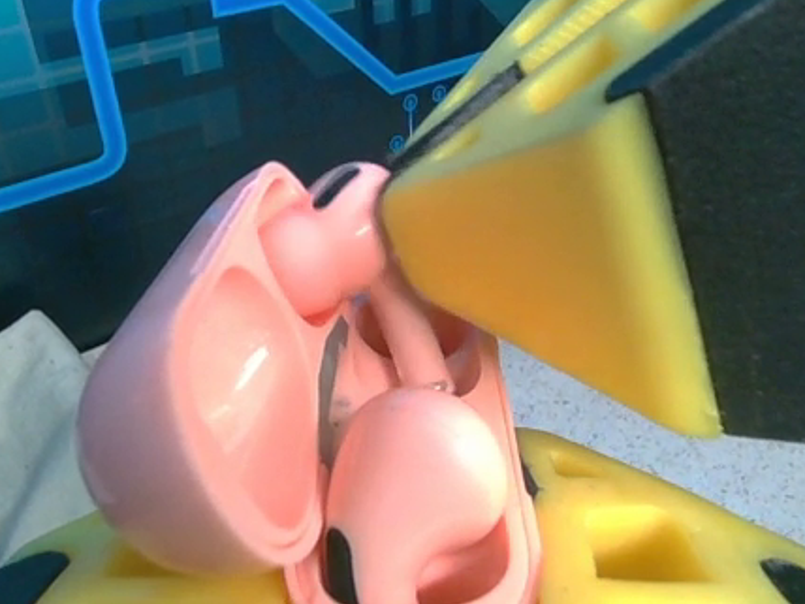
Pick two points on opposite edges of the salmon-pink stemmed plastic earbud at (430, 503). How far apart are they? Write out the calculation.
Physical size ≈ 1.5 cm
Opposite edges: (327, 493), (503, 511)
Size in the image = √((503 − 327)² + (511 − 493)²) = 177 px
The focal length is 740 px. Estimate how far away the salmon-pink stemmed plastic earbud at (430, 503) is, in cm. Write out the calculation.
Depth = focal length × physical size / size in the image = 740 × 1.5 / 177 = 6.3 cm
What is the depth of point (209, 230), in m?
0.074
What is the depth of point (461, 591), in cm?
6.2
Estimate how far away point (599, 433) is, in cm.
51.7
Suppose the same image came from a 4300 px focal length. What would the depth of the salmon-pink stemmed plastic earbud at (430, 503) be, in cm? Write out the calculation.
Depth = focal length × physical size / size in the image = 4300 × 1.5 / 177 = 36.4 cm
